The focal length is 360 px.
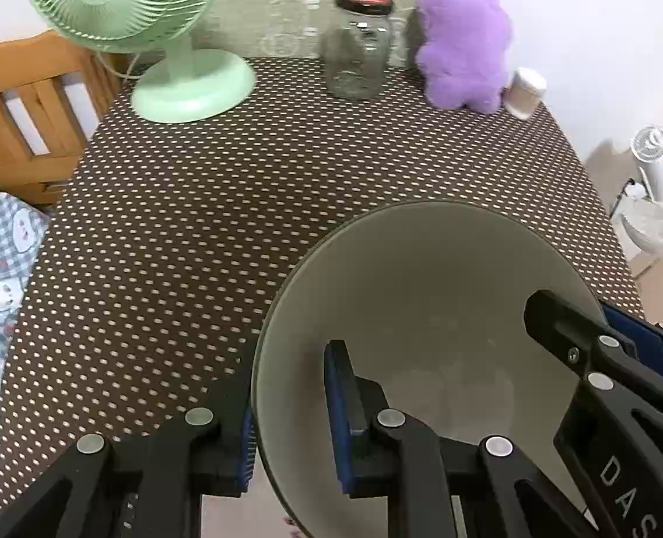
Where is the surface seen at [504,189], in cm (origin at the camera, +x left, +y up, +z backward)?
(-20.6, 9.0, -38.1)

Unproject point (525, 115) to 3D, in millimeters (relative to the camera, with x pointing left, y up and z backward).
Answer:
(-307, 231, -461)

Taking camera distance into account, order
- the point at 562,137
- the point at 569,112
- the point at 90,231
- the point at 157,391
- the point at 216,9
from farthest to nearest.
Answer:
the point at 569,112 > the point at 562,137 > the point at 216,9 > the point at 90,231 > the point at 157,391

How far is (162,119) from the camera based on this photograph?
0.371 metres

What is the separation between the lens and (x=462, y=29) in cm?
36.0

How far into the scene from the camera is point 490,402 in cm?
13.7

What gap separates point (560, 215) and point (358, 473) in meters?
0.432

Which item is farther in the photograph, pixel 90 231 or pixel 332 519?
pixel 90 231

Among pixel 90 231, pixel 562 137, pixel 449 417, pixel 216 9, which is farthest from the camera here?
pixel 562 137

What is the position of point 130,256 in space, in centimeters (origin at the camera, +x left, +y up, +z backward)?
(17.9, 1.0, -28.4)

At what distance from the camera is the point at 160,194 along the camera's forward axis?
1.054 ft

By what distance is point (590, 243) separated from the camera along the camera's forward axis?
1.191ft

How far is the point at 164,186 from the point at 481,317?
0.316m

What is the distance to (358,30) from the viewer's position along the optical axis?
0.334 meters

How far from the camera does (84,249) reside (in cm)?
28.0

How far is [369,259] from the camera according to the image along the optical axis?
0.384 ft

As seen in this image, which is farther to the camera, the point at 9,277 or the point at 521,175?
the point at 9,277

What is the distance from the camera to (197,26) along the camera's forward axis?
0.412m

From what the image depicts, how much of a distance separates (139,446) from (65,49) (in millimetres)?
594

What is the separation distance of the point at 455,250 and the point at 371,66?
0.339 meters

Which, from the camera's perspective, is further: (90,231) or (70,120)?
(70,120)

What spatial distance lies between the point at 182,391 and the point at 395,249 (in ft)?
0.657
